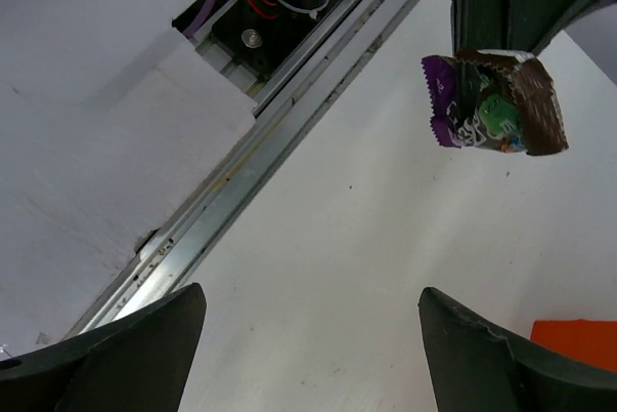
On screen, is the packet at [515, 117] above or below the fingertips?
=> above
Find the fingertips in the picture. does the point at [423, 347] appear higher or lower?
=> lower
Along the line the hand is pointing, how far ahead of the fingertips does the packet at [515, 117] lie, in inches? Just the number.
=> 2.5
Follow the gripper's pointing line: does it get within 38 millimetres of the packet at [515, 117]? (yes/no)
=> no
